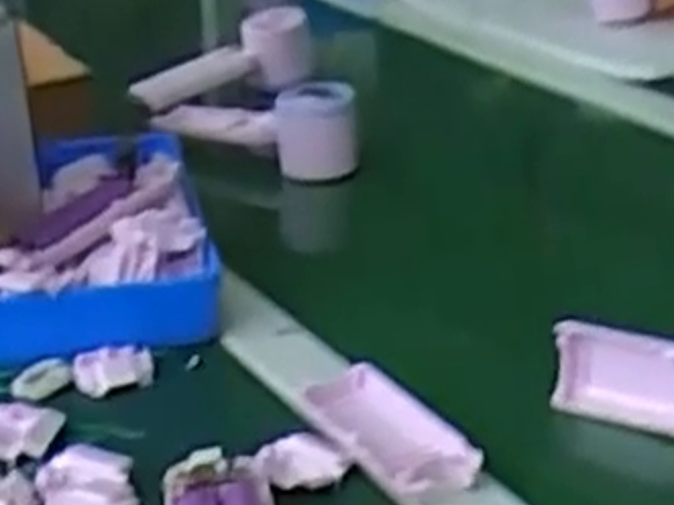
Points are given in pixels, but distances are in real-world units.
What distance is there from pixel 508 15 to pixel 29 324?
74.8cm

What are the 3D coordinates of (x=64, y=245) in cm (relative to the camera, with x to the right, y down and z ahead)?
(-14.4, -0.4, 71.1)

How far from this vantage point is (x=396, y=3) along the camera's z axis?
131.3cm

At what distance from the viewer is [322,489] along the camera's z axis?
0.581 metres

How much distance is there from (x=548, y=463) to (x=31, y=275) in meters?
0.283

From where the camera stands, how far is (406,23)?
1274 mm

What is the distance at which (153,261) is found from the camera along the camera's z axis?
0.704 metres

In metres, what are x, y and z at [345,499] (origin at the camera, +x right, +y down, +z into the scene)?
(0.004, 0.107, 0.581)

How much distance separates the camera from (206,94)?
40.23 inches

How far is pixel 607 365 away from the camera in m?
0.637

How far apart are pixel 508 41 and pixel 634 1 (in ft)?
0.404

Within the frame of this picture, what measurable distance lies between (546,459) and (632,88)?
0.451 meters

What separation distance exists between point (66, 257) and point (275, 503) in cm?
20.8

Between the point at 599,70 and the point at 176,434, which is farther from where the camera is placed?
the point at 599,70

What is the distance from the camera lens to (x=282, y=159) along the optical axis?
3.088ft

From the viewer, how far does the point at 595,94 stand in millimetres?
1091

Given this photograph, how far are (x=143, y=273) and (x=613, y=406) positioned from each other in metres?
0.248

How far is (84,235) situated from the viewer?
719 millimetres

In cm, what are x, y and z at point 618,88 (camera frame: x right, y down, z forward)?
(22.2, -12.9, 108.5)
